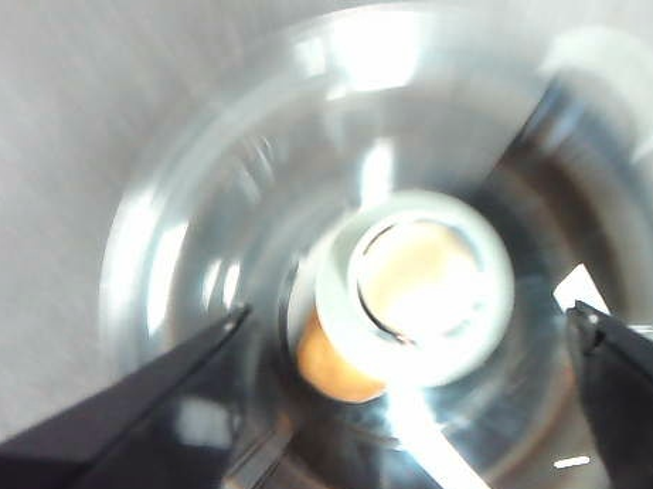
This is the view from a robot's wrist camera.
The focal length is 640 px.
the knob @ 411,305 depth value: 22.2 centimeters
